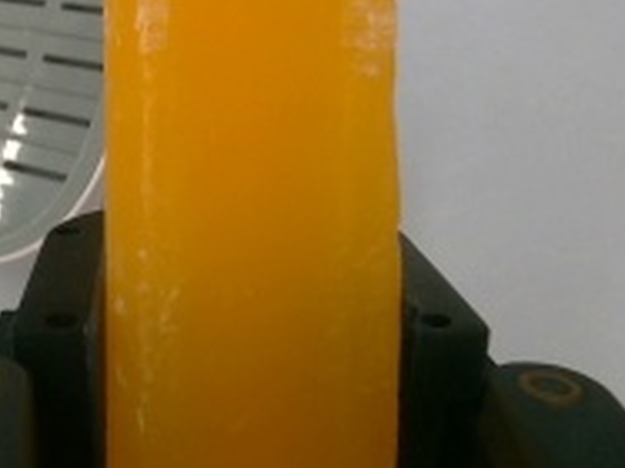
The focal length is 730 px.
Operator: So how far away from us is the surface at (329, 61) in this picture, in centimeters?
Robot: approximately 8.1 centimetres
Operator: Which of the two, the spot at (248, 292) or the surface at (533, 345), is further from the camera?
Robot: the surface at (533, 345)
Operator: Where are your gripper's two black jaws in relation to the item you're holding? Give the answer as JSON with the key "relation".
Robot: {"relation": "one jaw is on the left side of the held item and the other is on its right side"}
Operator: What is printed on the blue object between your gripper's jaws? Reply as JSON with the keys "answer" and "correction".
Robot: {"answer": "no printing is visible on it", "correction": "the object between the jaws is orange, not blue"}
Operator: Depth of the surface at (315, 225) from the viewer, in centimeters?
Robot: approximately 7.9 centimetres
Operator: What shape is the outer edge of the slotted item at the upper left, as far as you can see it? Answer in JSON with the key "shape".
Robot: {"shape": "curved"}
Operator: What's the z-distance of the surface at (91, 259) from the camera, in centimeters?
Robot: approximately 9.7 centimetres
